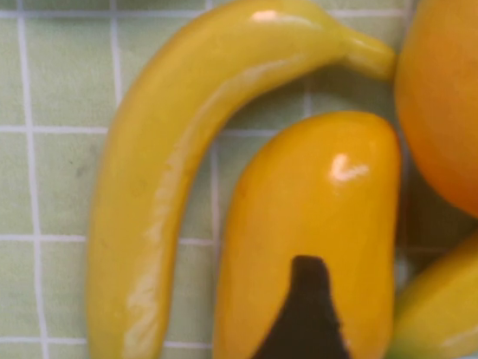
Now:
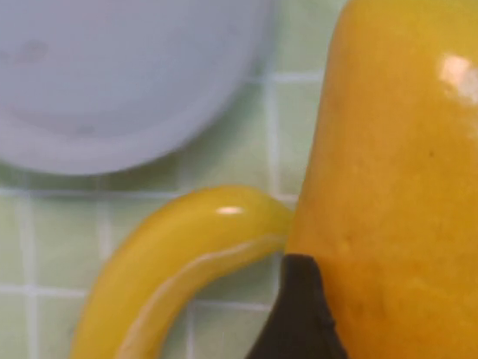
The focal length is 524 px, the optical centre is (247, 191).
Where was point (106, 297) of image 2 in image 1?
[143, 109]
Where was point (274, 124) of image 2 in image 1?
out of view
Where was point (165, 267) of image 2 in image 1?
[212, 72]
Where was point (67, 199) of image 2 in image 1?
[71, 21]
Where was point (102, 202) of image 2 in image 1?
[113, 24]
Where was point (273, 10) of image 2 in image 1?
out of view
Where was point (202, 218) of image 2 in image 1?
[251, 17]
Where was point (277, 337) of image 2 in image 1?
on the gripper
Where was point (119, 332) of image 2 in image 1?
[160, 147]
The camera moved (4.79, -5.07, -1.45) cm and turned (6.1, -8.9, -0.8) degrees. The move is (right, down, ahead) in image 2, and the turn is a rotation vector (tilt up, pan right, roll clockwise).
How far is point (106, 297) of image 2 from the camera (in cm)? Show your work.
Match in image 1: (143, 109)
Lens distortion: small
With the camera's turn undone = (143, 109) rotated by (-6.1, 8.9, 0.8) degrees = (227, 166)
Disparity in y = 166 - 297 = -131 px
Pixels from centre = 166 - 191 = -25 px
Depth = (focal length × move down - pixels from centre × move ahead) / disparity = (524 × (-5.07) - (-25) × (-1.45)) / (-131) = (-2656.68 - 36.25) / (-131) = -2692.93 / (-131) = 20.6 cm
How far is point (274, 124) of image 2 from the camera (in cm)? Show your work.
Match in image 1: out of view, so can't triangulate
Depth ≈ 22.6 cm
